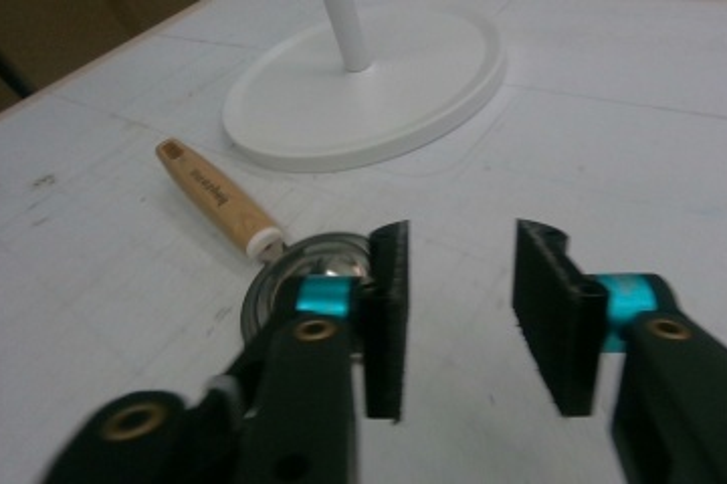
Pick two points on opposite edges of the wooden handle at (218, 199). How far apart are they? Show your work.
True size ≈ 2.2 cm
Edges: (205, 213), (235, 183)
Apparent size = √((235 - 205)² + (213 - 183)²) = 42 px
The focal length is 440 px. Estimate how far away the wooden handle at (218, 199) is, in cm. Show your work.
Depth = focal length × true size / apparent size = 440 × 2.2 / 42 = 23.0 cm
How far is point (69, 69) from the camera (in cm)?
142.2
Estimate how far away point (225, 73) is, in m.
0.389
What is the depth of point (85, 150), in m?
0.348
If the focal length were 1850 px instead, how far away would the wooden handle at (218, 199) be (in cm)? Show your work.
Depth = focal length × true size / apparent size = 1850 × 2.2 / 42 = 96.9 cm
